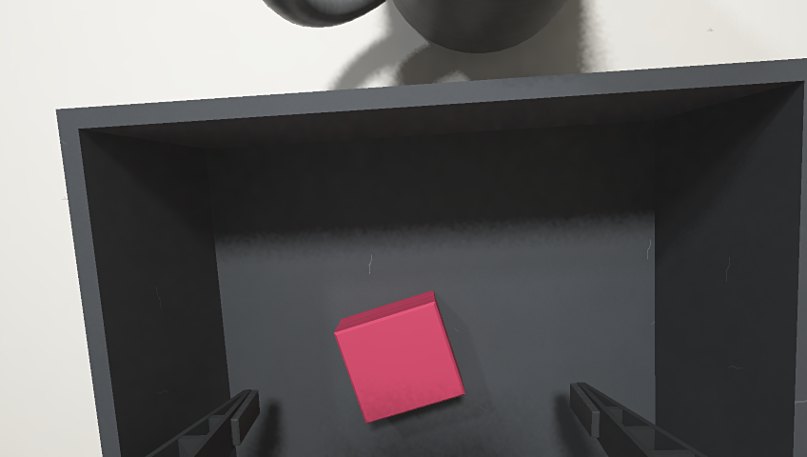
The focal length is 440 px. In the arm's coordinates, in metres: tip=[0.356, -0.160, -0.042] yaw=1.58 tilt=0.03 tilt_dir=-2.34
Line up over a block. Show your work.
Block: pixel (399, 357)
Going straight down, the gripper lands at: (413, 391)
Error right in the image ≈ -0.005 m
Error up in the image ≈ 0.013 m
Image right, in the arm's axes = (cos(yaw), sin(yaw)) = (cos(1.58), sin(1.58)) = (-0.009, 1.000)
Image up, in the arm's axes = (-sin(yaw), cos(yaw)) = (-1.000, -0.009)
Move = error right · image right + error up · image up = -0.005 · (-0.009, 1.000) + 0.013 · (-1.000, -0.009) = (-0.013, -0.005) m
New position = tip + move = (0.356, -0.160) + (-0.013, -0.005) = (0.343, -0.165) m
Distance to move = √((-0.013)² + (-0.005)²) = 0.014 m
Lined up to begin with (within 0.02 m)? 0.014 < 0.02, so yes
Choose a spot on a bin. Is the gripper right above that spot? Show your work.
Bin: pixel (474, 208)
Going straight down, the gripper lands at: (413, 391)
Error right in the image ≈ 0.025 m
Error up in the image ≈ 0.065 m
Image right, in the arm's axes = (cos(yaw), sin(yaw)) = (cos(1.58), sin(1.58)) = (-0.009, 1.000)
Image up, in the arm's axes = (-sin(yaw), cos(yaw)) = (-1.000, -0.009)
Move = error right · image right + error up · image up = 0.025 · (-0.009, 1.000) + 0.065 · (-1.000, -0.009) = (-0.065, 0.024) m
New position = tip + move = (0.356, -0.160) + (-0.065, 0.024) = (0.291, -0.136) m
Distance to move = √((-0.065)² + 0.024²) = 0.069 m
Lined up (within 0.02 m)? 0.069 ≥ 0.02, so no
